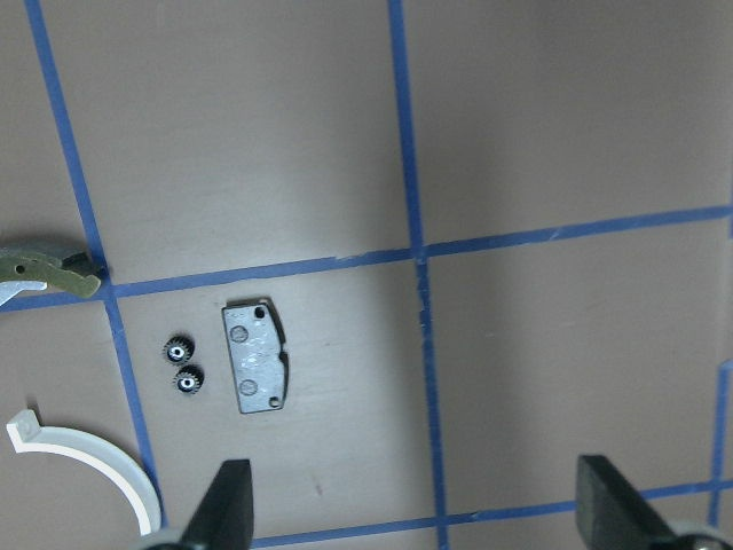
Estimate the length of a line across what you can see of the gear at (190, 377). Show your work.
Real span ≈ 2.7 cm
Edge pixels: (181, 391), (198, 366)
Apparent span = √((198 - 181)² + (391 - 366)²) = 30 px
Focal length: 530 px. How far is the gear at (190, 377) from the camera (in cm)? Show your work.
Distance from the camera = focal length · real span / apparent span = 530 · 2.7 / 30 = 47.7 cm
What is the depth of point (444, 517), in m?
0.521
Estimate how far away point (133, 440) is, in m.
0.502
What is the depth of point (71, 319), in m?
0.478
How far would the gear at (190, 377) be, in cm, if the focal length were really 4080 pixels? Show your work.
Distance from the camera = focal length · real span / apparent span = 4080 · 2.7 / 30 = 367.2 cm
